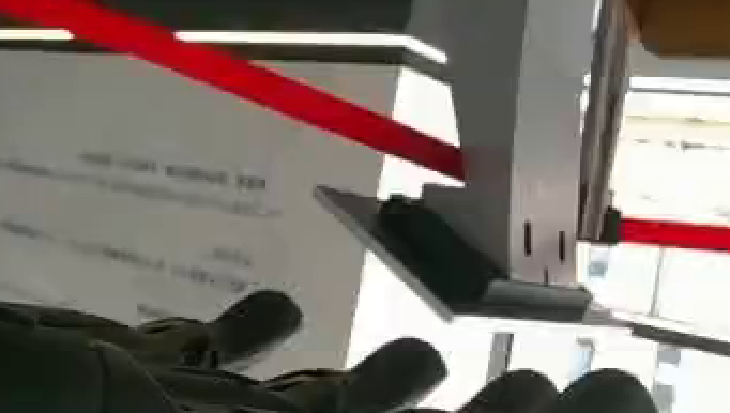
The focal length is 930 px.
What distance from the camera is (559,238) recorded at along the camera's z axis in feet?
4.50

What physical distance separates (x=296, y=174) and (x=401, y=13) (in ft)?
2.29

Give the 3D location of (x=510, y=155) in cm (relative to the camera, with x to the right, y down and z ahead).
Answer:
(20.2, -7.2, 127.2)

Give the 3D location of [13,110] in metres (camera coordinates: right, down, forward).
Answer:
(-1.667, -0.464, 4.455)

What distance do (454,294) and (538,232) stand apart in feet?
0.70

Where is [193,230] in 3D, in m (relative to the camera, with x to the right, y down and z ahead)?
(-0.663, 0.087, 3.657)

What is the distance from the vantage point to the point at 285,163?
345.7 cm

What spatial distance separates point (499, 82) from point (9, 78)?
3775mm

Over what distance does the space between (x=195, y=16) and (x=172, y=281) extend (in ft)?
3.56

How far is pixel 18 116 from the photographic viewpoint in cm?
443.0

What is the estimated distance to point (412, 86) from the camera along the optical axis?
3.25 m

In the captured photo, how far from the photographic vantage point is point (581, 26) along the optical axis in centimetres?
141.9

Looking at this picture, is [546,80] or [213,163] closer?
[546,80]

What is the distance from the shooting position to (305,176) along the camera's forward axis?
3396mm

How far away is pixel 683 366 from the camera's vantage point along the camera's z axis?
3.49 metres

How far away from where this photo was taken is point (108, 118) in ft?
13.28

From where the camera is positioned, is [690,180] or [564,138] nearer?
[564,138]

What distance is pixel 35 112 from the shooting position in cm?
435.1

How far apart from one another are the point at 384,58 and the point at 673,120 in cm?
120.6

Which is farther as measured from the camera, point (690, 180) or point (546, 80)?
point (690, 180)

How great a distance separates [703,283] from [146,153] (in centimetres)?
227.5
